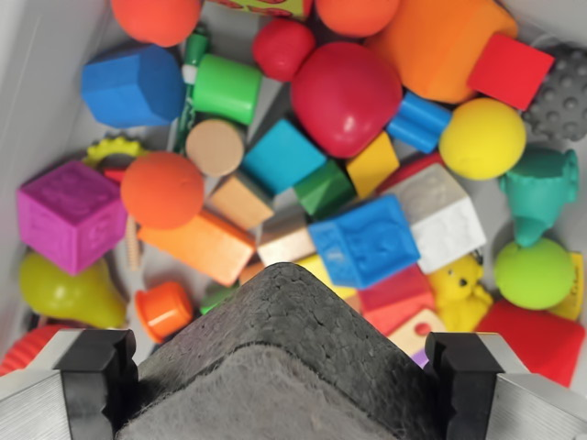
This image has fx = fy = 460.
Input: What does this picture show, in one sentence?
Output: A gripper holds a dark grey, rough-textured object above a jumble of colourful toy blocks, balls and other small playthings.
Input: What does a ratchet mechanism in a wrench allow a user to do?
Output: It lets them keep turning a fastener in one direction without removing and repositioning the wrench.
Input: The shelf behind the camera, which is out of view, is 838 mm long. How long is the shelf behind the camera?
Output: 838 mm
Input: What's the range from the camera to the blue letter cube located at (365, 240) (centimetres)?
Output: 33.3 cm
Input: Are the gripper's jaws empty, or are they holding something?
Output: They are holding a grey object between them.
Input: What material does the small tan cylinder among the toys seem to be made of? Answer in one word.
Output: Wood
